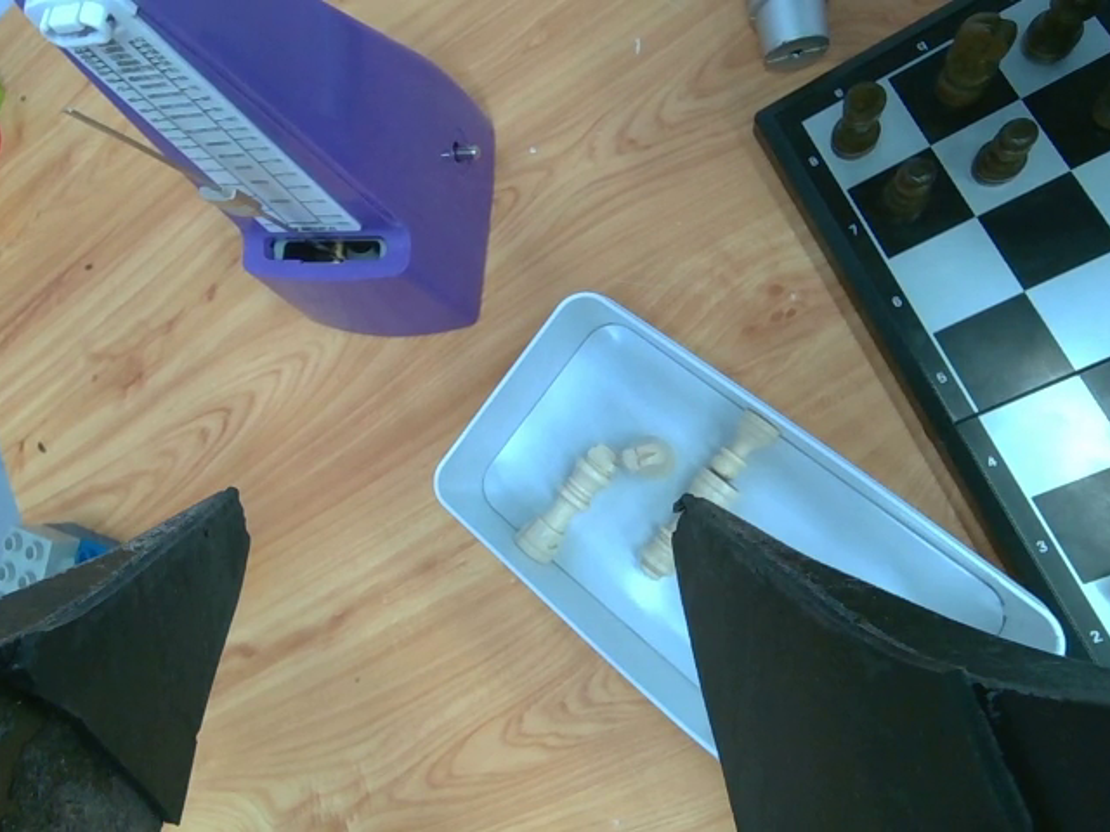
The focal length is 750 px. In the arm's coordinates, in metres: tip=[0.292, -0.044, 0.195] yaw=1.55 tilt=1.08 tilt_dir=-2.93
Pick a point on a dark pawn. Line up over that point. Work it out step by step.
Dark pawn: at (1001, 156)
Going straight down, the gripper lands at: (625, 523)
Offset right in the image ≈ 0.135 m
Offset up in the image ≈ 0.124 m
Image right, in the arm's axes = (cos(yaw), sin(yaw)) = (cos(1.55), sin(1.55)) = (0.021, 1.000)
Image up, in the arm's axes = (-sin(yaw), cos(yaw)) = (-1.000, 0.021)
Move = offset right × image right + offset up × image up = 0.135 × (0.021, 1.000) + 0.124 × (-1.000, 0.021) = (-0.121, 0.138) m
Goal = tip + move = (0.292, -0.044) + (-0.121, 0.138) = (0.171, 0.094) m
Length of the move = √((-0.121)² + 0.138²) = 0.184 m
Lined up to begin with (within 0.02 m)? 0.184 ≥ 0.02, so no
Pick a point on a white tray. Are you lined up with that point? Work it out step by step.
White tray: at (602, 382)
Going straight down, the gripper lands at: (625, 523)
Offset right in the image ≈ -0.008 m
Offset up in the image ≈ 0.060 m
Image right, in the arm's axes = (cos(yaw), sin(yaw)) = (cos(1.55), sin(1.55)) = (0.021, 1.000)
Image up, in the arm's axes = (-sin(yaw), cos(yaw)) = (-1.000, 0.021)
Move = offset right × image right + offset up × image up = -0.008 × (0.021, 1.000) + 0.060 × (-1.000, 0.021) = (-0.060, -0.007) m
Goal = tip + move = (0.292, -0.044) + (-0.060, -0.007) = (0.232, -0.051) m
Length of the move = √((-0.060)² + (-0.007)²) = 0.060 m
Lined up (within 0.02 m)? 0.060 ≥ 0.02, so no
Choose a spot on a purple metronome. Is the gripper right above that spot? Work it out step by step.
Purple metronome: at (321, 134)
Going straight down, the gripper lands at: (625, 523)
Offset right in the image ≈ -0.074 m
Offset up in the image ≈ 0.123 m
Image right, in the arm's axes = (cos(yaw), sin(yaw)) = (cos(1.55), sin(1.55)) = (0.021, 1.000)
Image up, in the arm's axes = (-sin(yaw), cos(yaw)) = (-1.000, 0.021)
Move = offset right × image right + offset up × image up = -0.074 × (0.021, 1.000) + 0.123 × (-1.000, 0.021) = (-0.125, -0.071) m
Goal = tip + move = (0.292, -0.044) + (-0.125, -0.071) = (0.167, -0.115) m
Length of the move = √((-0.125)² + (-0.071)²) = 0.144 m
Lined up (within 0.02 m)? 0.144 ≥ 0.02, so no
